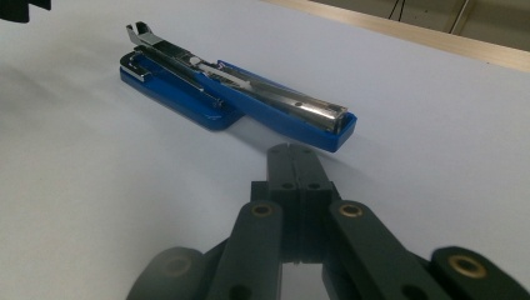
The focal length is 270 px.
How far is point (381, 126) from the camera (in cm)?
19.4
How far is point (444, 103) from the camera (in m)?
0.212
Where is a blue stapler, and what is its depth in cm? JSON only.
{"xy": [214, 91], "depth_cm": 18.8}
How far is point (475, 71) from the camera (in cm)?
24.2
